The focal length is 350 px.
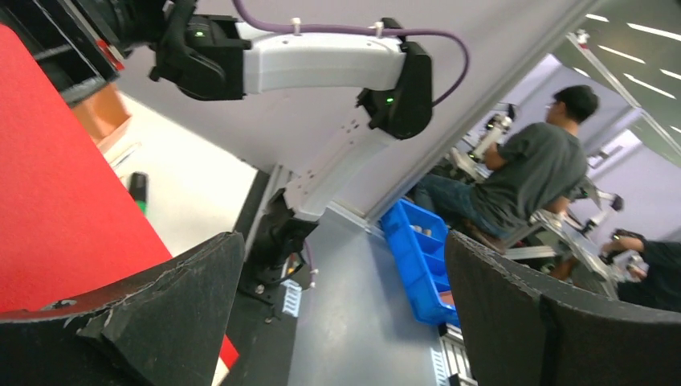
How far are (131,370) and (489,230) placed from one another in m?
1.97

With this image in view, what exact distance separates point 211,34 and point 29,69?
164 millimetres

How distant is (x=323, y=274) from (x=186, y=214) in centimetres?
28.8

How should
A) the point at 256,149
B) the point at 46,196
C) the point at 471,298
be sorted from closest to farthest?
the point at 471,298, the point at 46,196, the point at 256,149

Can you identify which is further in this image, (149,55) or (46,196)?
(149,55)

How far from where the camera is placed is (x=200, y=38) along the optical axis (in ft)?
0.99

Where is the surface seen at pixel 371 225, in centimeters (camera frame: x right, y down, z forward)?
(7.2, 8.0, 97.0)

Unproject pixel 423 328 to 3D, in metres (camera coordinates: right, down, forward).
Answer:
(0.181, 0.304, 0.803)

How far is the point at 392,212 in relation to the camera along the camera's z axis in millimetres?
982

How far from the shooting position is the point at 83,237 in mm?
177

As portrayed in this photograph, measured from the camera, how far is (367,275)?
808 millimetres

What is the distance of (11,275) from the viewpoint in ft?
0.49

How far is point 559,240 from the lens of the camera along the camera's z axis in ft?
8.08

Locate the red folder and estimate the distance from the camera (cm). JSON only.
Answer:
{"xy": [55, 184], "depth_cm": 17.2}

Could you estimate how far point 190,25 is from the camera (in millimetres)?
305

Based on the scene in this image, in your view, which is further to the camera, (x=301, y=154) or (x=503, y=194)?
(x=503, y=194)

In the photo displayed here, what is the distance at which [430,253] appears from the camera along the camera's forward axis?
1.02 meters

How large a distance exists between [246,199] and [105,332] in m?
0.68
